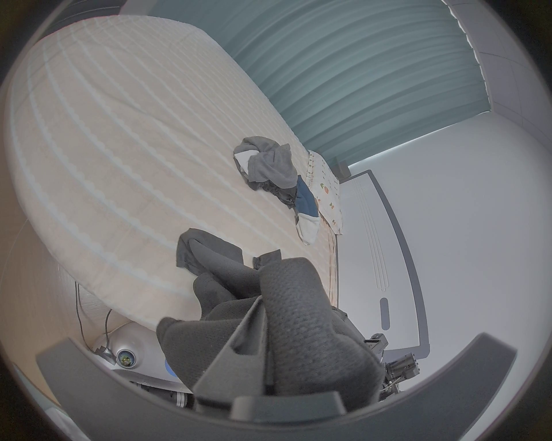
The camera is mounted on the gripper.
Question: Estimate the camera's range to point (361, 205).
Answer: 105.6 centimetres

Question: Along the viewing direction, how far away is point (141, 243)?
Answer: 20.9 centimetres

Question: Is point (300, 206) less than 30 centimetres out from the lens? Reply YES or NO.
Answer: NO

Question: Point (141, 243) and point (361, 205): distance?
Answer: 125.1 centimetres

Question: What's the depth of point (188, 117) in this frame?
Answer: 35.8 centimetres

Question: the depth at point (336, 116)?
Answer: 125.3 centimetres

